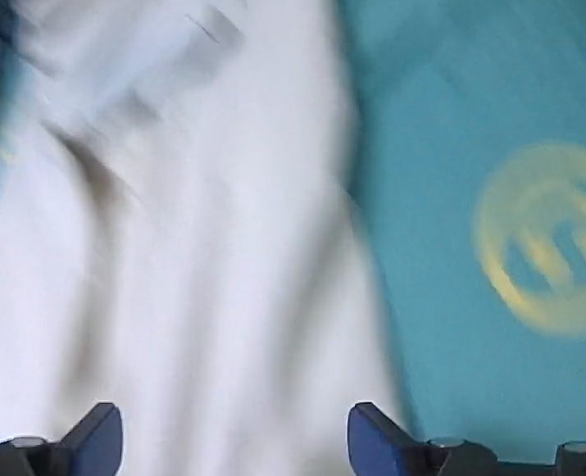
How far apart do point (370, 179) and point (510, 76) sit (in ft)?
0.296

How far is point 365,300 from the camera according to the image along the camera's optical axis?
0.255 meters

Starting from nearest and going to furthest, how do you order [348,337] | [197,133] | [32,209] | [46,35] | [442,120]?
[348,337], [442,120], [197,133], [32,209], [46,35]

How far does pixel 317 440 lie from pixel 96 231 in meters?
0.205

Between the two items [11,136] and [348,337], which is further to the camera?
[11,136]

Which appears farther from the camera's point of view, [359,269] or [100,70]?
[100,70]

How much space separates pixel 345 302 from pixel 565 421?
10.3 cm

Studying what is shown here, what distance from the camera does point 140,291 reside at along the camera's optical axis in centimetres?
31.3

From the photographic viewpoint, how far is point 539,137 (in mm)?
264

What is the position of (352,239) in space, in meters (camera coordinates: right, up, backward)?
(0.026, -0.001, -0.269)

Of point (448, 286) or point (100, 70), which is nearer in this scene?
point (448, 286)

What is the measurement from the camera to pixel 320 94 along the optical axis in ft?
0.999

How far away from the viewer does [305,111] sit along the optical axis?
305 mm

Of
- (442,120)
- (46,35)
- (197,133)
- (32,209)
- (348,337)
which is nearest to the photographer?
(348,337)

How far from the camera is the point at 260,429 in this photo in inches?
9.06

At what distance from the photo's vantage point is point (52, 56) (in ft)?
1.598

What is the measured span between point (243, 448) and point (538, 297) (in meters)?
0.132

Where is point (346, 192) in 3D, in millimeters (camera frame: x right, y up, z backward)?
(25, 22, -284)

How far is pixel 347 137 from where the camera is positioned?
298 mm

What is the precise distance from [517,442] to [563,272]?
71 mm

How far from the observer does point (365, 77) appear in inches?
12.96

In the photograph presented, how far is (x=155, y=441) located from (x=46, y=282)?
154 mm

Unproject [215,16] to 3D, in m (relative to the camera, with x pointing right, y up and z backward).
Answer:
(-0.050, 0.149, -0.388)
